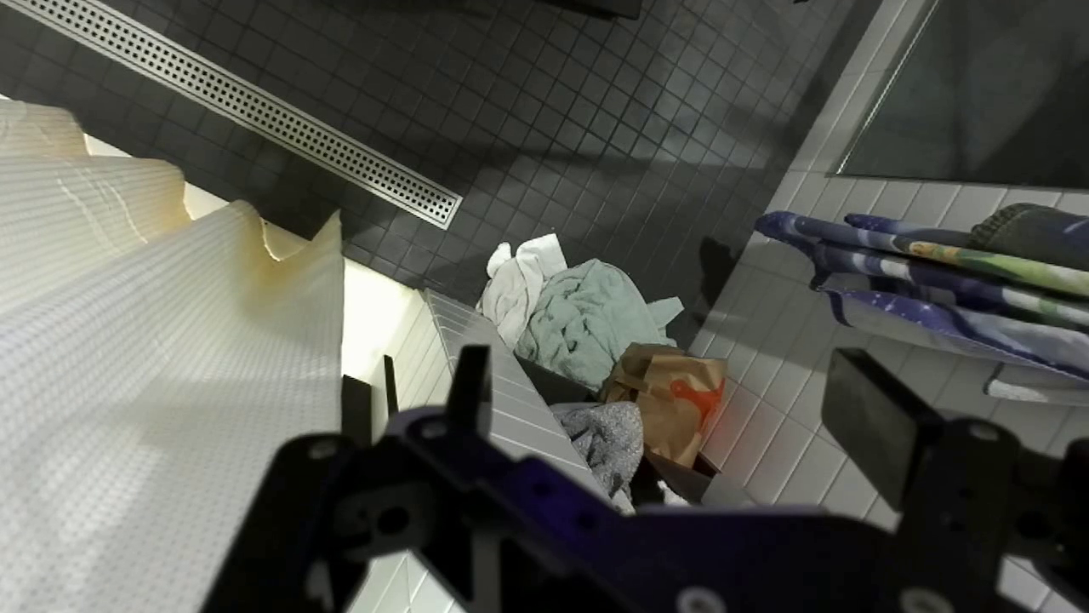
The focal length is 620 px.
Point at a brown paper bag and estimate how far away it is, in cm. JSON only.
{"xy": [677, 401], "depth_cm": 113.1}
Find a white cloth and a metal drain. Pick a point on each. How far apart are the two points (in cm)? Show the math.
White cloth: pixel (519, 285), depth ≈ 126.5 cm
Metal drain: pixel (246, 105), depth ≈ 109.3 cm
Gap across the image ≈ 56.3 cm
Depth gap = 126.5 - 109.3 = 17.2 cm
Distance = √(gap across the image² + depth gap²) = √(56.3² + 17.2²) = 58.9 cm
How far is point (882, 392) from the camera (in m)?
0.14
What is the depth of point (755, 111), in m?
1.36
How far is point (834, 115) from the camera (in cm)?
135.9
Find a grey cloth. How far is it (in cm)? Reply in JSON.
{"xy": [604, 439], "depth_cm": 90.3}
